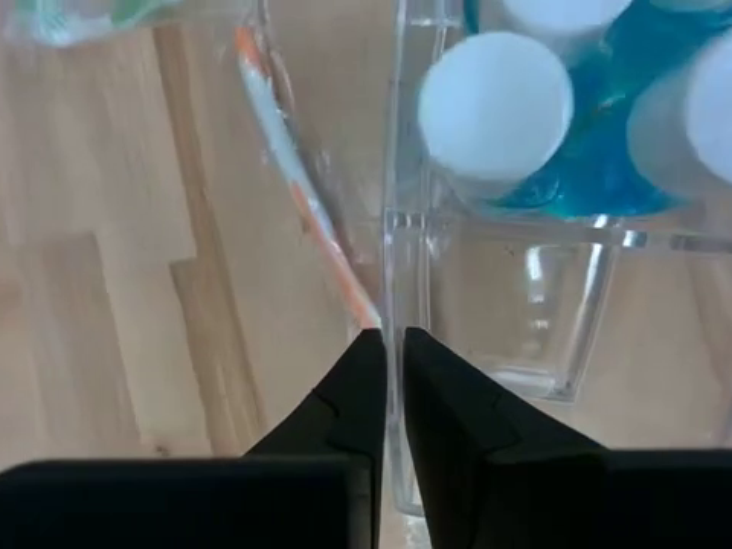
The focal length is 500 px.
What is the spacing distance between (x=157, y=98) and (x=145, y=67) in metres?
0.013

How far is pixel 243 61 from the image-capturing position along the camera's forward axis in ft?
0.593

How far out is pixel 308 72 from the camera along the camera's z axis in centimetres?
17.6

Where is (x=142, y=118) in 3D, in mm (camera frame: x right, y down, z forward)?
(-87, -61, 190)

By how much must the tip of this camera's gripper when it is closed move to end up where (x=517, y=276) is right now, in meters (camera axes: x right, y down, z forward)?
(0.043, -0.017, 0.059)

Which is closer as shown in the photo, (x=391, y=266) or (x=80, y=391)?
(x=391, y=266)

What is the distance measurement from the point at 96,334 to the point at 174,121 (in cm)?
9.3

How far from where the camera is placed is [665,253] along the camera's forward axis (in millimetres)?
159

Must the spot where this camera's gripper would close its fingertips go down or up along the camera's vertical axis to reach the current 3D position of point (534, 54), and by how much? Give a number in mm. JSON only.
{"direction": "up", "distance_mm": 49}

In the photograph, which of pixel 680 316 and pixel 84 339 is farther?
pixel 84 339

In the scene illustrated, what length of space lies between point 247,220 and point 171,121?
0.049 metres

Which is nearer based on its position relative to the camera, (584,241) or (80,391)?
(584,241)

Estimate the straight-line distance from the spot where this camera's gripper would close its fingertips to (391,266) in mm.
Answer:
69

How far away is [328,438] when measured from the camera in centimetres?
6.3

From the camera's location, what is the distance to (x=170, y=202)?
19.0 centimetres

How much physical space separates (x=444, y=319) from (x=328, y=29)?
11.0 centimetres

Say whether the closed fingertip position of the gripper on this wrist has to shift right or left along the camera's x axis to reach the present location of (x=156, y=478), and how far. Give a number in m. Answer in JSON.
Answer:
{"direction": "left", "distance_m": 0.023}

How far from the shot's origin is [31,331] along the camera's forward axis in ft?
0.681

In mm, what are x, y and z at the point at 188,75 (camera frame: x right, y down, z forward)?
(-67, -75, 185)

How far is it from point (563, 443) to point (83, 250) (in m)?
0.199

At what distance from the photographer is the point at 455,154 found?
0.074 m

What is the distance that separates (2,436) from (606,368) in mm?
249

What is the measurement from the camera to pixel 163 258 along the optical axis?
19.3 cm

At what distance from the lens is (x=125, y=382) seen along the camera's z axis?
0.200 metres

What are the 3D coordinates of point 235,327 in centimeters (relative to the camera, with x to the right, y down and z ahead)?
(-5.0, 2.0, 18.9)

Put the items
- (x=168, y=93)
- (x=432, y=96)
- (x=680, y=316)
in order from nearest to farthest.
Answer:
(x=432, y=96) → (x=680, y=316) → (x=168, y=93)

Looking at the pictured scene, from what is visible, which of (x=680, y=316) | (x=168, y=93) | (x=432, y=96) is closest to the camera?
(x=432, y=96)
